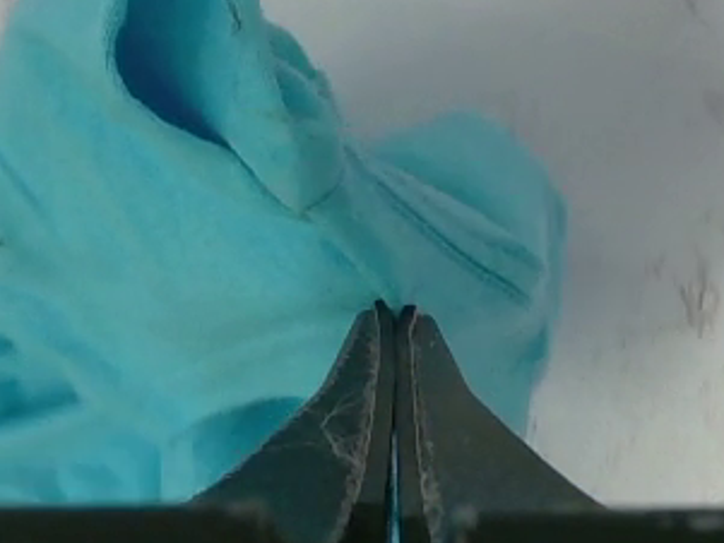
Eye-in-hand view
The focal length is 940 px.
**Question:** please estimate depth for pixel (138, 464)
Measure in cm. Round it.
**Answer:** Close to 33 centimeters.

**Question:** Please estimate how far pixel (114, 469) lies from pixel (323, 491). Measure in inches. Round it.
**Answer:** roughly 11 inches

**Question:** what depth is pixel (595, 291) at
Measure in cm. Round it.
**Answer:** Close to 31 centimeters.

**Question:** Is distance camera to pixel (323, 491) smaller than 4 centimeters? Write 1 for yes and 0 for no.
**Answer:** 0

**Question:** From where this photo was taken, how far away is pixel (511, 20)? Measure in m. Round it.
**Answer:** Roughly 0.31 meters.

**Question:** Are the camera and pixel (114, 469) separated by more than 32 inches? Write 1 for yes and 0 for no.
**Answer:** 0

